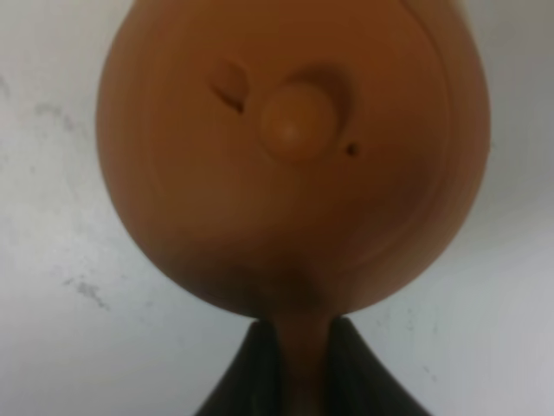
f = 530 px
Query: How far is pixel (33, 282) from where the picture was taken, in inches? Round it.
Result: Maybe 8 in.
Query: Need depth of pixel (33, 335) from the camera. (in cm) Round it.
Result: Around 20 cm.
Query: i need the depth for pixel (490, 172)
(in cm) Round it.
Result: Estimated at 18 cm.
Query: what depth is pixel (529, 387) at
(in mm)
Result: 198 mm or so.
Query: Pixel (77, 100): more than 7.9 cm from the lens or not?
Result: yes
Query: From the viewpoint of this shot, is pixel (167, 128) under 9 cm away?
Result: no
